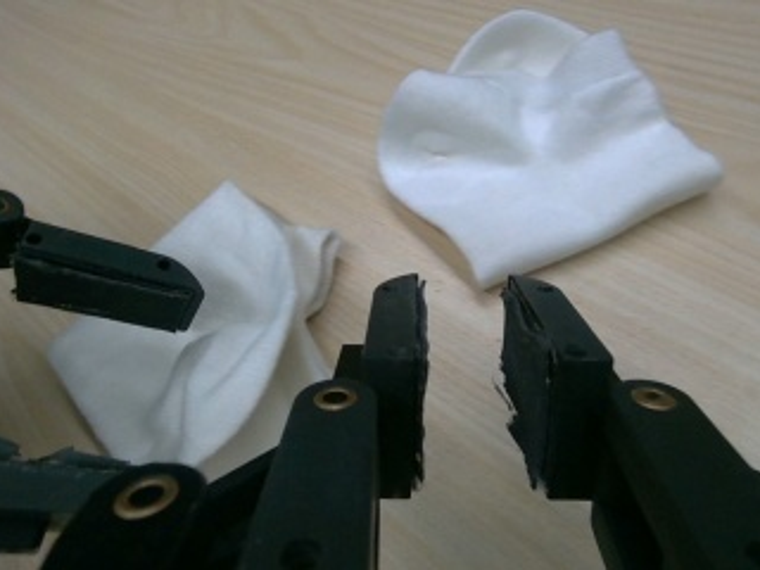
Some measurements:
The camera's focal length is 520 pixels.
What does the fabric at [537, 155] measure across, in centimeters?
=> roughly 8.3 centimeters
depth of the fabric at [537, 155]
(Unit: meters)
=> roughly 0.171 meters
